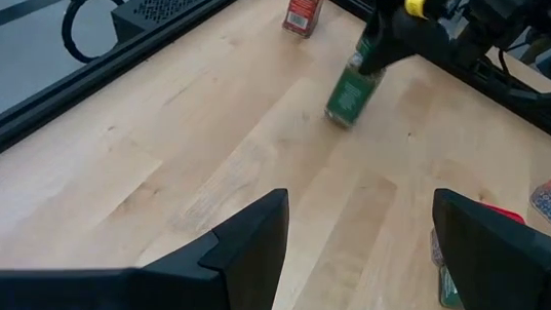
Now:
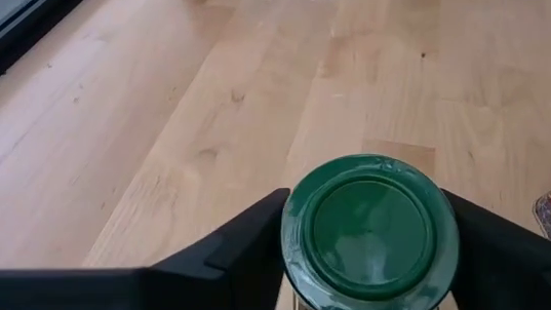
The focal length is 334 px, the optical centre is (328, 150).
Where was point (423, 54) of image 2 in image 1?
[409, 134]
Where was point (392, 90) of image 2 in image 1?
[387, 147]
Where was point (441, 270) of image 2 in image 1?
moved
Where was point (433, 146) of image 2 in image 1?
[397, 184]
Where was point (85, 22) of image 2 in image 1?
[223, 26]
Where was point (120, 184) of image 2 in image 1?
[236, 140]
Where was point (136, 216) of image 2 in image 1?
[243, 160]
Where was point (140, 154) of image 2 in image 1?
[248, 127]
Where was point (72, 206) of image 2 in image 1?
[210, 142]
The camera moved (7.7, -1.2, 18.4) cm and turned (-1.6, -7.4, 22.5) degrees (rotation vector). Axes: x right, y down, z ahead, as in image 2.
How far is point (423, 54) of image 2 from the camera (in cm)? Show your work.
In image 1: (409, 134)
Lens distortion: small
With the camera's turn undone = (409, 134) rotated by (1.6, 7.4, -22.5) degrees = (441, 84)
Shift in y = 84 − 54 = 30 px
Pixels from centre = 84 − 150 = -66 px
Depth = (focal length × move down − pixels from centre × move ahead) / shift = (334 × (-1.2) − (-66) × 18.4) / 30 = (-400.8 − (-1214.4)) / 30 = 813.6 / 30 = 27.1 cm
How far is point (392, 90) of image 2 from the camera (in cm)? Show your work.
In image 1: (387, 147)
Lens distortion: small
With the camera's turn undone = (387, 147) rotated by (1.6, 7.4, -22.5) degrees = (424, 106)
Shift in x = 424 − 392 = 32 px
Pixels from centre = 424 − 328 = 96 px
Depth = (focal length × move right − pixels from centre × move ahead) / shift = (334 × 7.7 − 96 × 18.4) / 32 = (2571.8 − 1766.4) / 32 = 805.4 / 32 = 25.2 cm
